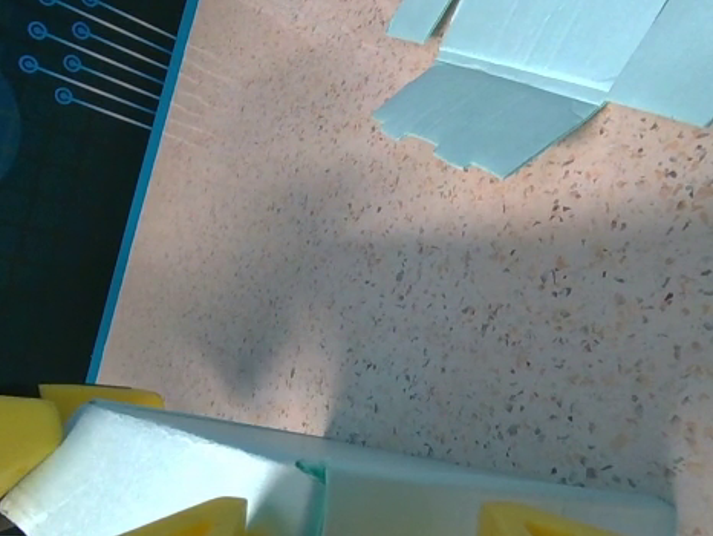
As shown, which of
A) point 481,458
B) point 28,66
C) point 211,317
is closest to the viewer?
point 481,458

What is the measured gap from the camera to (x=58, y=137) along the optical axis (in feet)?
2.197

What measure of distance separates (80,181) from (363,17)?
482 mm

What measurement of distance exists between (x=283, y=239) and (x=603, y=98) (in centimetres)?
19.7

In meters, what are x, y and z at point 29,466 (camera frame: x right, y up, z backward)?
(-0.100, -0.060, -0.179)

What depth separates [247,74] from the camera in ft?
1.474

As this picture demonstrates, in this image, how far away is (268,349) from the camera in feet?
1.050

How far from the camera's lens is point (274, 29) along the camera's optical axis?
0.425 meters

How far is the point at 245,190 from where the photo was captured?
1.311ft

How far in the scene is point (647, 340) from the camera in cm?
15.0

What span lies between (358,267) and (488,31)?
10.8 centimetres

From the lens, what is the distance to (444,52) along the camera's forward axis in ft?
0.826

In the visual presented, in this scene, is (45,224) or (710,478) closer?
(710,478)

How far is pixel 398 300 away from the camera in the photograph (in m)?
0.239

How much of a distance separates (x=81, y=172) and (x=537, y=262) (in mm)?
628

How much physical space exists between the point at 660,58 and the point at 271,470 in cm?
14.9

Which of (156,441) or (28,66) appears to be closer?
(156,441)

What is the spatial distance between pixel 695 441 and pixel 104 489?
0.143 metres

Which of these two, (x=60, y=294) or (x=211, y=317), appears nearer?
(x=211, y=317)

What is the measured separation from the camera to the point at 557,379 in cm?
16.9

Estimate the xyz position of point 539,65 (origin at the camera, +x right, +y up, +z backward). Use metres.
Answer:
(0.061, 0.068, -0.204)

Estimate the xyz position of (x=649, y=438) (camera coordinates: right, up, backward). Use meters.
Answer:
(0.072, -0.042, -0.143)

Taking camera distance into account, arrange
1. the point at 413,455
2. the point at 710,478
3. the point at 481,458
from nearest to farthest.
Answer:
the point at 710,478 → the point at 481,458 → the point at 413,455
